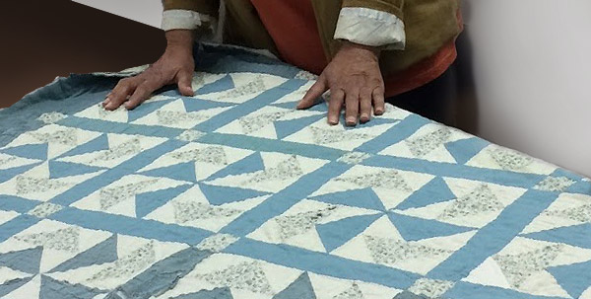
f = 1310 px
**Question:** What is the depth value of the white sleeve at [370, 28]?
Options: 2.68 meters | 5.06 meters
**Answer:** 2.68 meters

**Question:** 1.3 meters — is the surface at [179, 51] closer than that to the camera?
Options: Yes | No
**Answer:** No

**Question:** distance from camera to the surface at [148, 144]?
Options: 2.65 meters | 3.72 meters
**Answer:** 2.65 meters

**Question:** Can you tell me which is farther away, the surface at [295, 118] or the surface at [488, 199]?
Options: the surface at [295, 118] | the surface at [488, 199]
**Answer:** the surface at [295, 118]

